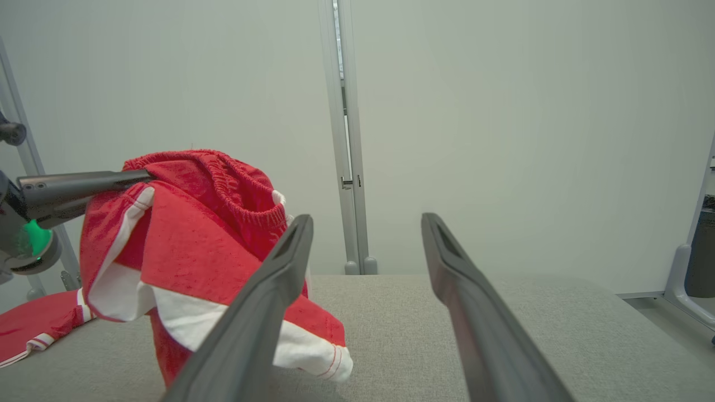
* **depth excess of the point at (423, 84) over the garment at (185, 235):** 48.3 cm.
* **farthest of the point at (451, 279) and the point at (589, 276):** The point at (589, 276).
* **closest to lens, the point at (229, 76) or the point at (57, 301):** The point at (57, 301).
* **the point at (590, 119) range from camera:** 65.6 cm.
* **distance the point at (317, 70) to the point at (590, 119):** 67.9 cm.
